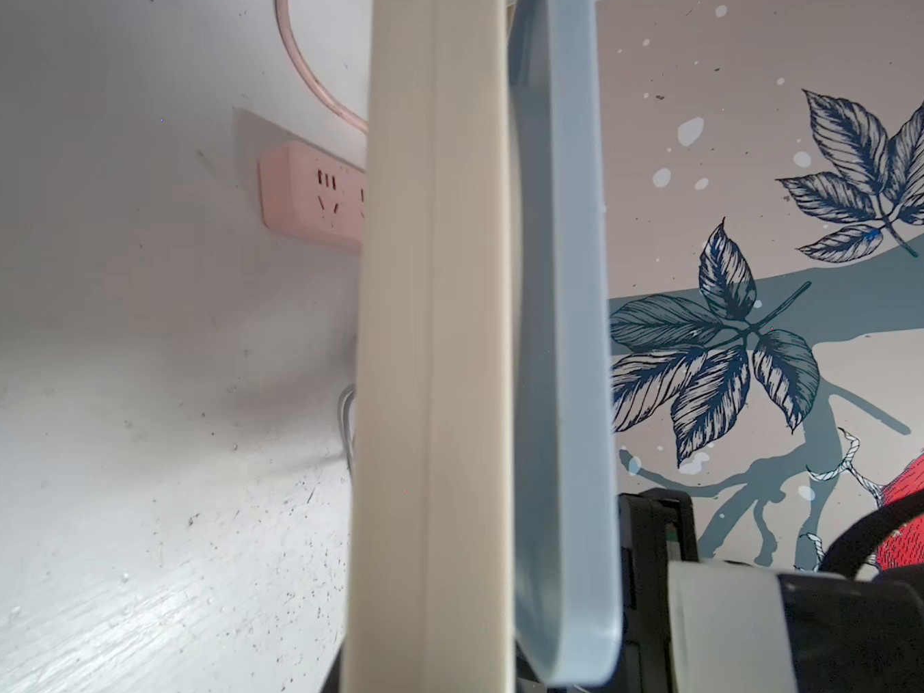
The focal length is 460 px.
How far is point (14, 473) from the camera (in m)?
0.165
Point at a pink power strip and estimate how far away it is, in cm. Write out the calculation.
Position in the image: (314, 192)
Edges: (302, 238), (322, 152)
Size in the image = √((322 − 302)² + (238 − 152)²) = 88 px
Physical size ≈ 5.0 cm
Distance = focal length × physical size ÷ size in the image = 460 × 5.0 ÷ 88 = 26.1 cm
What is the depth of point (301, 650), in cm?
28.3
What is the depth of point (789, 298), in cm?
61.0
